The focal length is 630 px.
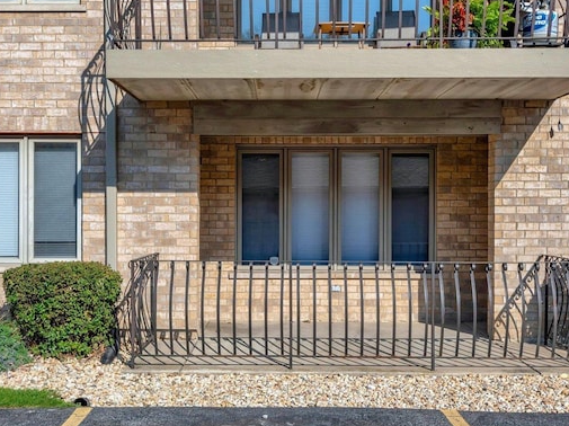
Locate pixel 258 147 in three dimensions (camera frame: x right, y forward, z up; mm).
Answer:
(-364, 8767, 926)

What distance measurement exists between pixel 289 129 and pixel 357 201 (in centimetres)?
185

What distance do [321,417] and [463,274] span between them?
436 cm

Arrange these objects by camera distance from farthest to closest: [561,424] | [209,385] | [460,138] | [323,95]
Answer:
[460,138] > [323,95] > [209,385] > [561,424]

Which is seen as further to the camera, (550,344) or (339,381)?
(550,344)

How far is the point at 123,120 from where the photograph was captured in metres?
7.55

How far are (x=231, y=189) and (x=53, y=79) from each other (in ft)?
8.86

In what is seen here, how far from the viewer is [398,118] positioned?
7536 millimetres

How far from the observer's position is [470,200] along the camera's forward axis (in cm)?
869

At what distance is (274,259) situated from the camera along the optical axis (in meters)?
8.83

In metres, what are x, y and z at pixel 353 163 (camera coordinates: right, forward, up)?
(0.97, 8.89, 0.70)

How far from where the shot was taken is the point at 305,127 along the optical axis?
24.8 feet

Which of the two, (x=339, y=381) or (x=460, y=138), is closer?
(x=339, y=381)

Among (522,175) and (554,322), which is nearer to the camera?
(554,322)

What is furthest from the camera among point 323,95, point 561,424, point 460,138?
point 460,138

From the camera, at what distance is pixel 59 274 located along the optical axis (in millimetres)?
6760

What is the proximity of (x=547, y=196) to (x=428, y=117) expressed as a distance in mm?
1705

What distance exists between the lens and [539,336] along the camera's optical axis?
6.59m

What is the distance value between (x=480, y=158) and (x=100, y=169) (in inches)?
200

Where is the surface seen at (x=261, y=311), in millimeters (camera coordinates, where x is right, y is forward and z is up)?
(-308, 8550, -1346)

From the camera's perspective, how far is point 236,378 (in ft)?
20.2

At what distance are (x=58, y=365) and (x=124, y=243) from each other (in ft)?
5.36

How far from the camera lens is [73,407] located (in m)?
5.34
